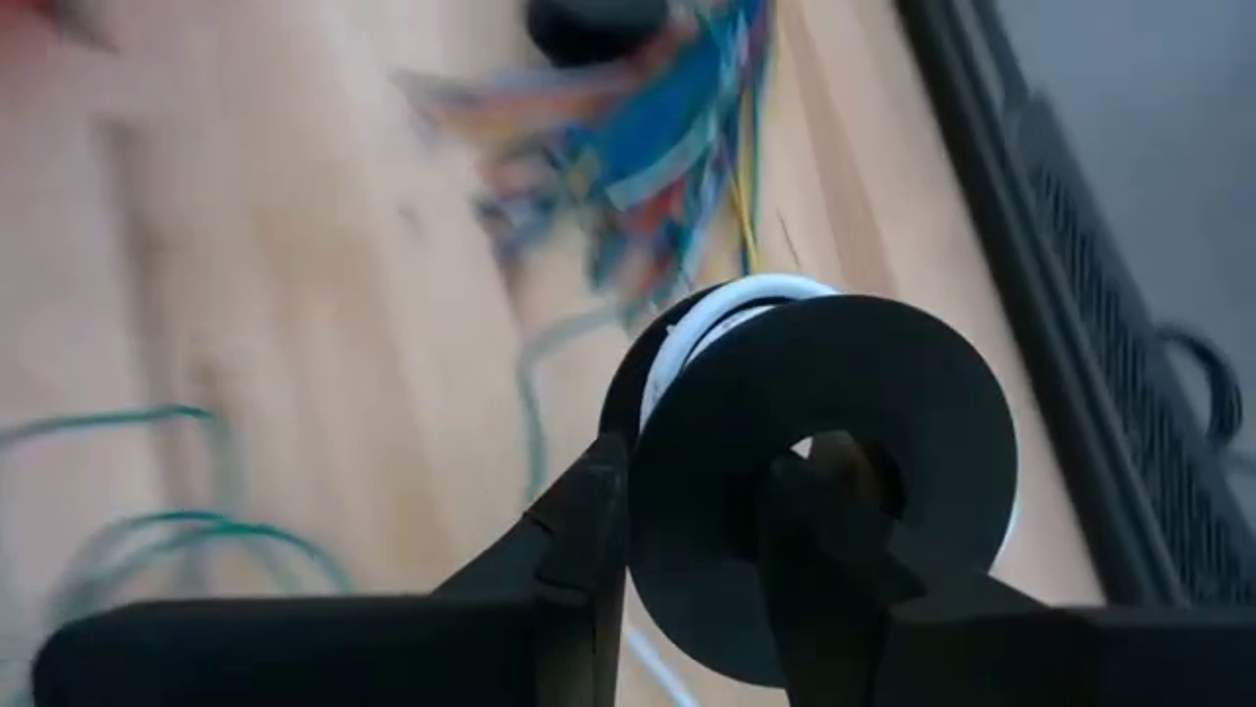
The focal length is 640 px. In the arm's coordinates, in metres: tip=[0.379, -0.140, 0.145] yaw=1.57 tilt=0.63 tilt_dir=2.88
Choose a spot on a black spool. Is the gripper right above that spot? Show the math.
Black spool: at (913, 383)
Where the gripper would land: (692, 465)
Gap right in the picture ≈ 0.031 m
Gap up in the picture ≈ 0.011 m
Picture right, in the arm's axes = (cos(yaw), sin(yaw)) = (cos(1.57), sin(1.57)) = (0.001, 1.000)
Picture up, in the arm's axes = (-sin(yaw), cos(yaw)) = (-1.000, 0.001)
Move = gap right × picture right + gap up × picture up = 0.031 × (0.001, 1.000) + 0.011 × (-1.000, 0.001) = (-0.011, 0.031) m
New position = tip + move = (0.379, -0.140) + (-0.011, 0.031) = (0.368, -0.109) m
Distance to move = √((-0.011)² + 0.031²) = 0.033 m
Lined up (within 0.02 m)? 0.033 ≥ 0.02, so no
